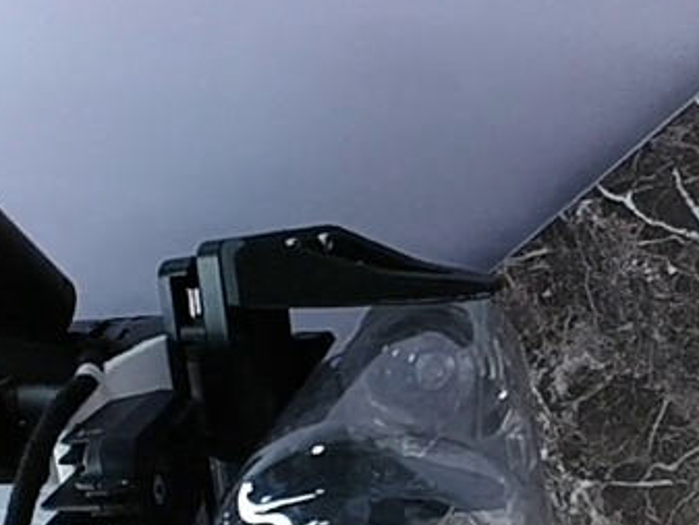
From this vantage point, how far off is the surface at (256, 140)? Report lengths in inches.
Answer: Close to 21.5 in.
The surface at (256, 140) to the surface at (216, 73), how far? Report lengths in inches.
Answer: Around 2.5 in, point to point.
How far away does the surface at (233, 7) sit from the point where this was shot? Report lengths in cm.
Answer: Maybe 49.1 cm.
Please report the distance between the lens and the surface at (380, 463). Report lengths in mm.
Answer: Maybe 124 mm.
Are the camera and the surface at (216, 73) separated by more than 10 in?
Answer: Yep
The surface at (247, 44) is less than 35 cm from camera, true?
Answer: Nope
